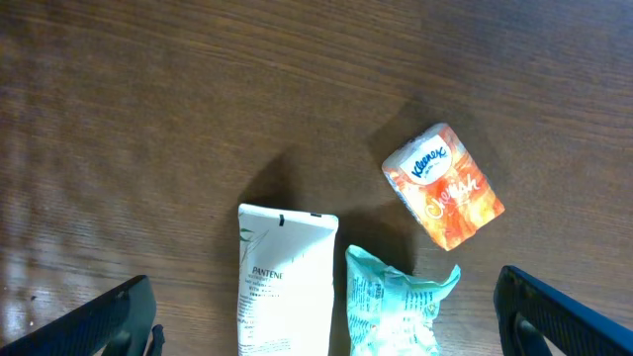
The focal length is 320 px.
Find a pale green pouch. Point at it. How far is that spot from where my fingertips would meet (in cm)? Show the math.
Where the fingertips would meet: pixel (314, 292), depth ≈ 9.5 cm
Pale green pouch: pixel (394, 300), depth ≈ 20.4 cm
Ahead = object depth - fingertip depth = 20.4 - 9.5 = 10.9 cm
Right of the fingertips ≈ 5.0 cm
Down from the fingertips ≈ 4.4 cm
Distance = √(ahead² + right² + down²) = √(10.9² + 5.0² + 4.4²) = 12.8 cm
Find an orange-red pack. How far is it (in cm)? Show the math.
Position in the image: (436, 178)
Opposite edges: (411, 142), (474, 233)
Span in the image = √((474 - 411)² + (233 - 142)²) = 111 px
Physical span ≈ 7.7 cm
Distance = focal length × physical span / span in the image = 320 × 7.7 / 111 = 22.2 cm
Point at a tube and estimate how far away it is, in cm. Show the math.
Position in the image: (287, 237)
Opposite edges: (240, 279), (333, 280)
Span in the image = √((333 - 240)² + (280 - 279)²) = 93 px
Physical span ≈ 6.0 cm
Distance = focal length × physical span / span in the image = 320 × 6.0 / 93 = 20.6 cm
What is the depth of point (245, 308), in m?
0.205
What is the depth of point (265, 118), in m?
0.225
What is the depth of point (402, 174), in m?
0.218
